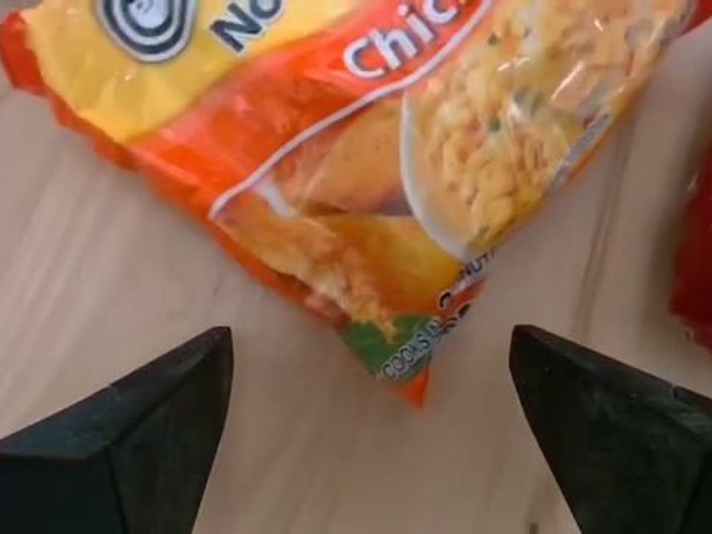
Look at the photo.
1. Is the spot at pixel (109, 30) further away from the camera than the spot at pixel (509, 476)?
No.
2. Are the camera and the spot at pixel (643, 183) separated by more than 30 cm?
No.
3. How far would I have to move to get from the spot at pixel (236, 359) to the spot at pixel (401, 51) in a straight line, in cm?
7.6 cm.
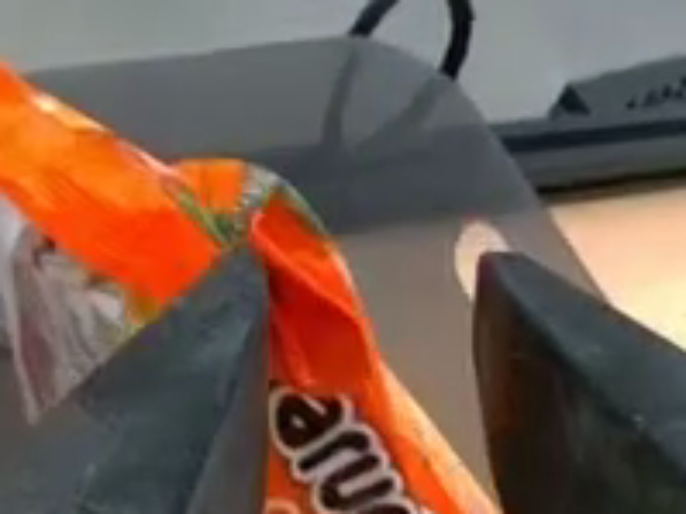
4. Is the spot at pixel (325, 436) further away from the camera than the spot at pixel (680, 236)?
No.
5. Are the camera and the spot at pixel (218, 457) separated by more than 20 cm?
No.
6. How far would I have to move to get from the spot at pixel (218, 457) to the spot at pixel (670, 22) in a straight line, in cm?
202.4 cm.
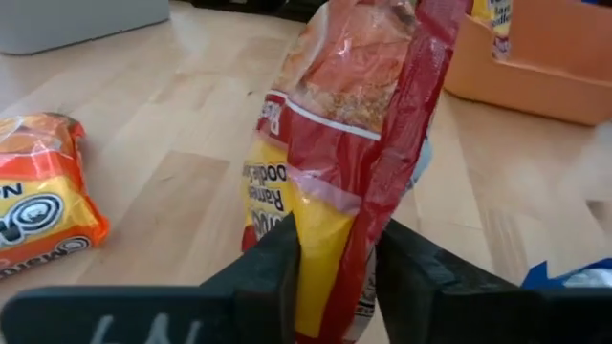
7. Is the spot at pixel (457, 16) further away from the camera than the spot at pixel (133, 76)?
No.
8. Are the camera and the spot at pixel (167, 61) separated by more than 10 cm?
Yes.
9. How far would I have to move to get from the spot at pixel (75, 172) to the spot at pixel (561, 253) in a straight line, in cm?
31.0 cm.
